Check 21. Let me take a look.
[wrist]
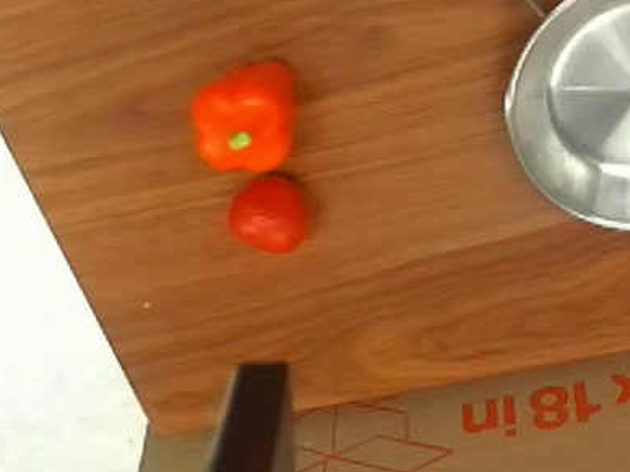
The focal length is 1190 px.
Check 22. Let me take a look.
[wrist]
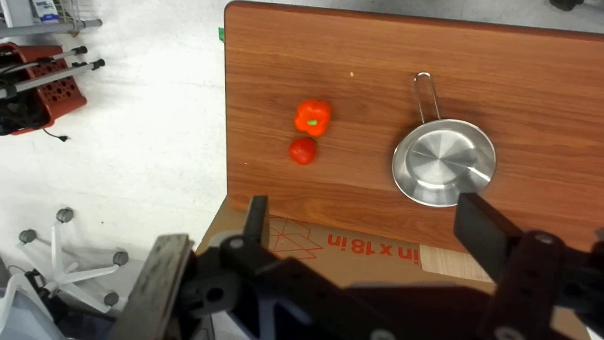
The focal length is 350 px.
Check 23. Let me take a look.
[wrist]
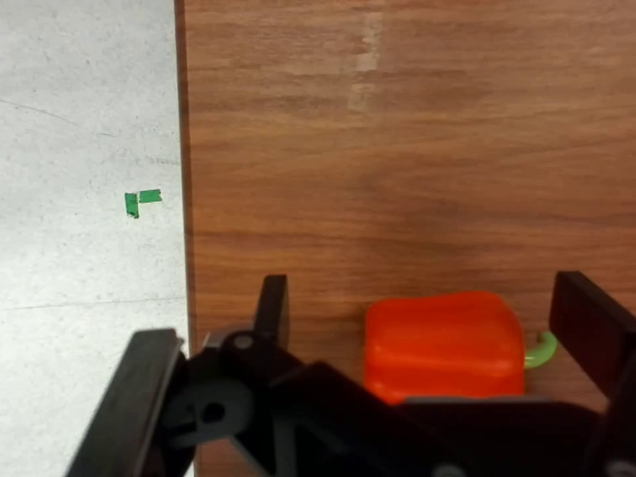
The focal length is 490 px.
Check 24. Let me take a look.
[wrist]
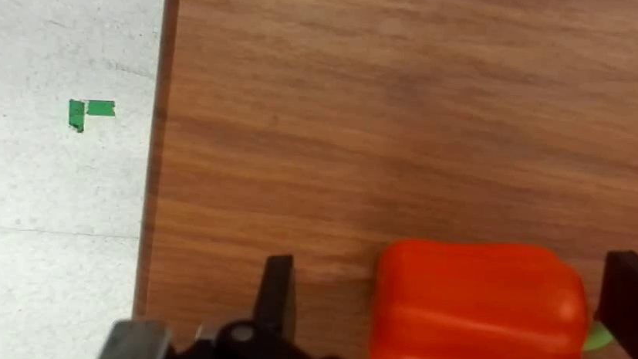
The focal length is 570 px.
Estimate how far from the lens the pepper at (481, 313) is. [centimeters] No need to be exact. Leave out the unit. 15
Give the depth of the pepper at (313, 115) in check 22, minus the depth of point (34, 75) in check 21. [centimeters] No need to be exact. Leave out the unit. -18
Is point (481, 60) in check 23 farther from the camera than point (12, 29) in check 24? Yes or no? no
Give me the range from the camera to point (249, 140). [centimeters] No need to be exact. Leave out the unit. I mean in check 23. 20
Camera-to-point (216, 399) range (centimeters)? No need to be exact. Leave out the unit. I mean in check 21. 73
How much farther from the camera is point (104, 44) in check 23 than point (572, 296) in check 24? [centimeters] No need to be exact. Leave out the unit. 76
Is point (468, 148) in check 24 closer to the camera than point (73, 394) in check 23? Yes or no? yes
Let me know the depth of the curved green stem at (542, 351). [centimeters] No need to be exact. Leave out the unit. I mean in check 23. 20
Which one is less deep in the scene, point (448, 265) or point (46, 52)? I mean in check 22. point (448, 265)
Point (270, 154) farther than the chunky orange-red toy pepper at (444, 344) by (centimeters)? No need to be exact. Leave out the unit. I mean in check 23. 4
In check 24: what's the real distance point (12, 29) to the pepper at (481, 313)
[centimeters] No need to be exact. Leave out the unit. 93
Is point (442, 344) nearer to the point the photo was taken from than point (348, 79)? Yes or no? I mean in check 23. yes
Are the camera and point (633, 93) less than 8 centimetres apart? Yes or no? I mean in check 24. no
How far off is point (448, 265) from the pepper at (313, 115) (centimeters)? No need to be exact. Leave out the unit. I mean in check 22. 34
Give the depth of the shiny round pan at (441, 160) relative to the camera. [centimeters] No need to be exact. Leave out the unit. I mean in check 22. 50
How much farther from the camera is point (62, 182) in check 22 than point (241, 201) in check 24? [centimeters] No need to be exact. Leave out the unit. 156
